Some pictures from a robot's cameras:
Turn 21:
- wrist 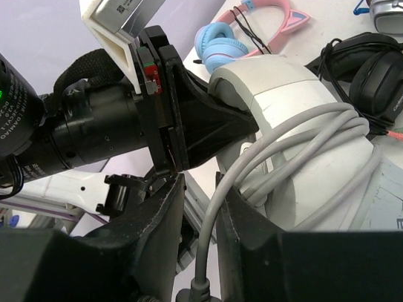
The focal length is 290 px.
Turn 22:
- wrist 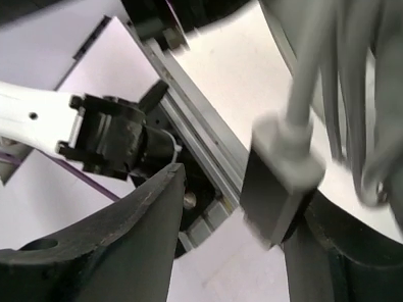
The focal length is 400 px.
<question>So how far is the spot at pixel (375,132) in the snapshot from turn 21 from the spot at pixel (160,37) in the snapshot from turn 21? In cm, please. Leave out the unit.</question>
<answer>27.1</answer>
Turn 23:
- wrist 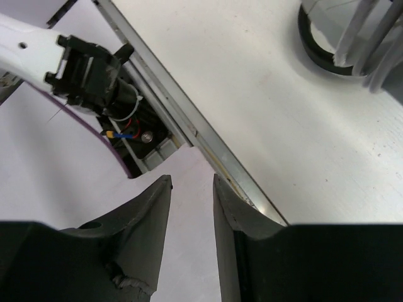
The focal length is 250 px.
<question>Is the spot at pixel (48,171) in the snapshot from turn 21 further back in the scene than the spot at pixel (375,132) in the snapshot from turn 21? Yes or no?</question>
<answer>No.</answer>
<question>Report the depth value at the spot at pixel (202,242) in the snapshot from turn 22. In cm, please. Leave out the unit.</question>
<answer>46.4</answer>
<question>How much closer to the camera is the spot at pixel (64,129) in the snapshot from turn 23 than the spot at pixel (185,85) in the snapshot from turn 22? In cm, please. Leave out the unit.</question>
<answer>7.4</answer>
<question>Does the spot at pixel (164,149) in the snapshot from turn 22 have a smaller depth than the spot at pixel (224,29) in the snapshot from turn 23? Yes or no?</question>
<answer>No.</answer>
